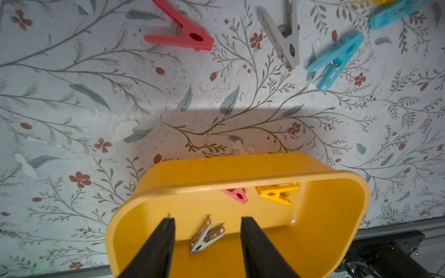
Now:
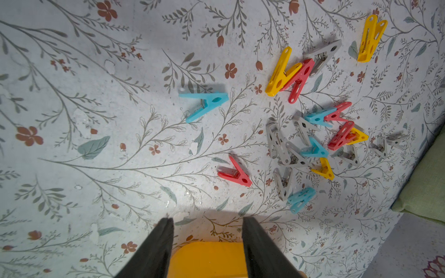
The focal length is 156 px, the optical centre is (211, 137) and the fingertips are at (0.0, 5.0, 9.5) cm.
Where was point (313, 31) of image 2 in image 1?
out of view
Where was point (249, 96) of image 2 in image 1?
out of view
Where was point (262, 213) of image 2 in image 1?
[265, 104]
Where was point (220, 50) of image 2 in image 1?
out of view
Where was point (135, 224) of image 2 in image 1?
[69, 147]
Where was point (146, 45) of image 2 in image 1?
out of view
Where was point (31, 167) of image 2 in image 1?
out of view
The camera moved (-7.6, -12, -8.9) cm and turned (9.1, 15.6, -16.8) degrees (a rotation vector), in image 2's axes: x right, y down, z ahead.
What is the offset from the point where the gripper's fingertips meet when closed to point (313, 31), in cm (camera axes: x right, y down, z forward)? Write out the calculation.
Same point in image 1: out of view, so can't triangulate
Depth by eye ≈ 20.6 cm
Right of the camera ≈ 13.6 cm
Down from the camera ≈ -13.2 cm
Offset = (right, down, depth) - fingertips = (13.6, -13.2, 20.6) - (0.0, 5.0, 9.5) = (13.6, -18.2, 11.1) cm
Between the fingers? no
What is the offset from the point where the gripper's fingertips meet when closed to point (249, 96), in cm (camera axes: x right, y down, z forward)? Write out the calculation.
Same point in image 1: out of view, so can't triangulate
Depth by eye ≈ 20.2 cm
Right of the camera ≈ 5.0 cm
Down from the camera ≈ -5.1 cm
Offset = (right, down, depth) - fingertips = (5.0, -5.1, 20.2) - (0.0, 5.0, 9.5) = (5.0, -10.1, 10.7) cm
Between the fingers? no
